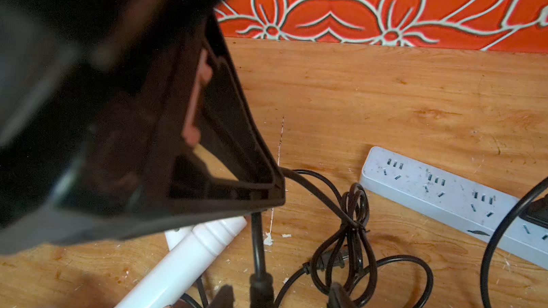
Would a small move of the gripper to the camera's left take it farther from the white power strip seen at (446, 204)?
Answer: yes
To make the white power strip seen at (446, 204)'s bounding box enclose the black plug seen at (546, 211) as well, do you extend it on the right or left side?
Answer: right
Which way should the wrist camera pan, left or right, to bring the black plug seen at (546, 211) to the middle of the image?
Answer: right
